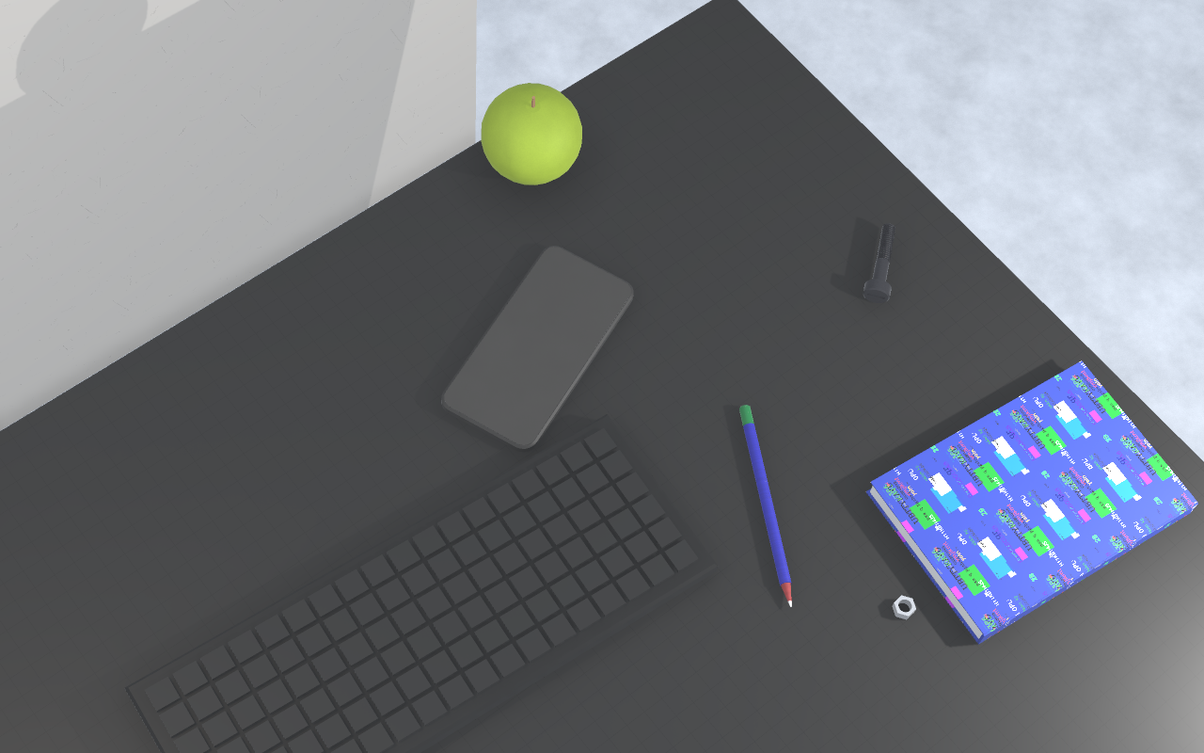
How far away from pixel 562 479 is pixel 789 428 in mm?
164

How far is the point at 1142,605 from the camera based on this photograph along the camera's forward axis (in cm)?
121.8

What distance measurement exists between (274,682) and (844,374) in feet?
1.451

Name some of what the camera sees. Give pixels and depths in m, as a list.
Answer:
- book (1030,500): 1.230 m
- pen (766,501): 1.227 m

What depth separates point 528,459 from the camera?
1.224 m

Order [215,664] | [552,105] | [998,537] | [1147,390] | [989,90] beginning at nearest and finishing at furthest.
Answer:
[215,664] → [998,537] → [552,105] → [1147,390] → [989,90]

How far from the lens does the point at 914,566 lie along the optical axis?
48.04 inches

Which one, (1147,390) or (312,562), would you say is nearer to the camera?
(312,562)

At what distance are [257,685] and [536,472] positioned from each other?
22.7cm

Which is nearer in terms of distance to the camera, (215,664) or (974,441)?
(215,664)

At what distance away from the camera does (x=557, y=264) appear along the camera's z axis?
4.270ft

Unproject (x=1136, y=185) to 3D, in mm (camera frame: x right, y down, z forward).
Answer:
(614, -219, 2117)

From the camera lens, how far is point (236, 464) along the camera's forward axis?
48.13 inches

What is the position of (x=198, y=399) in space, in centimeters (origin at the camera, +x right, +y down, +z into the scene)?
(-27.2, 1.6, 124.3)

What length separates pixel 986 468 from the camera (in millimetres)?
1239

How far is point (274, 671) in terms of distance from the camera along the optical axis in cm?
114.0

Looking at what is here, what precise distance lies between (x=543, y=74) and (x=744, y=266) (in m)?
0.875

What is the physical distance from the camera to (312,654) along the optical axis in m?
1.147
